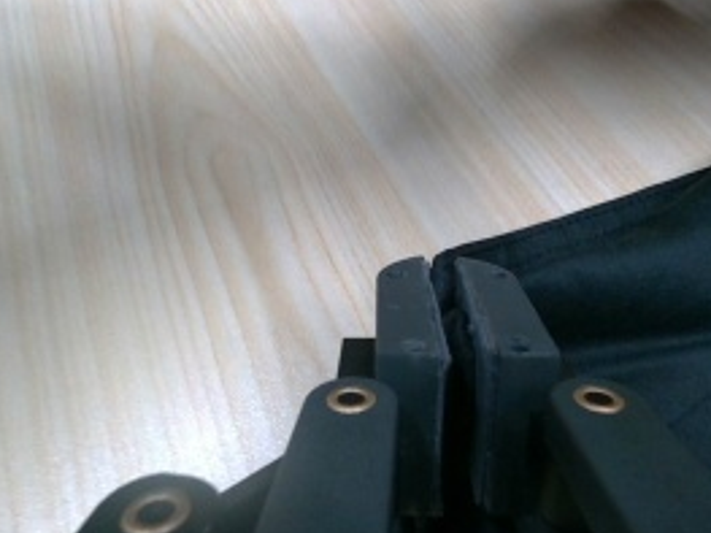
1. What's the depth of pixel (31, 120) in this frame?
about 16.7 centimeters
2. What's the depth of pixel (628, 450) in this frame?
about 6.0 centimeters
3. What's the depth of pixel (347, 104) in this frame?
about 16.3 centimeters
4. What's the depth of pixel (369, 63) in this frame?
about 17.1 centimeters
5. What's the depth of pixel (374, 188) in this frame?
about 14.7 centimeters
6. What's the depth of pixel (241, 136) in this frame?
about 15.9 centimeters
